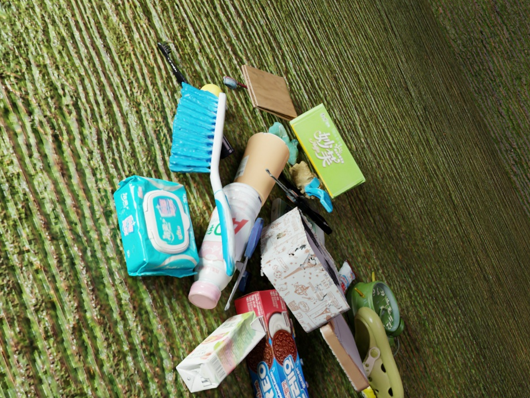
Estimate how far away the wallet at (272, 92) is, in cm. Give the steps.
Edges: (242, 65), (297, 116)
Physical span parallel to the image plane: about 14.6 cm
Span in the image = sqrt((297 - 242)^2 + (116 - 65)^2) = 75 px
Focal length: about 520 px
Distance = focal length * physical span / span in the image = 520 * 14.6 / 75 = 101.2 cm
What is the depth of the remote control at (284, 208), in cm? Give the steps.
Edges: (271, 209), (324, 232)
Physical span parallel to the image plane: about 10.7 cm
Span in the image = sqrt((324 - 271)^2 + (232 - 209)^2) = 58 px
Distance = focal length * physical span / span in the image = 520 * 10.7 / 58 = 95.9 cm
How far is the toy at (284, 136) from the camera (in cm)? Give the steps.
Edges: (272, 125), (296, 162)
Physical span parallel to the image plane: about 8.7 cm
Span in the image = sqrt((296 - 272)^2 + (162 - 125)^2) = 44 px
Distance = focal length * physical span / span in the image = 520 * 8.7 / 44 = 102.8 cm
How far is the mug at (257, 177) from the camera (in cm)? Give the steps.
Edges: (259, 132), (262, 204)
Physical span parallel to the image plane: about 12.2 cm
Span in the image = sqrt((262 - 259)^2 + (204 - 132)^2) = 72 px
Distance = focal length * physical span / span in the image = 520 * 12.2 / 72 = 88.1 cm
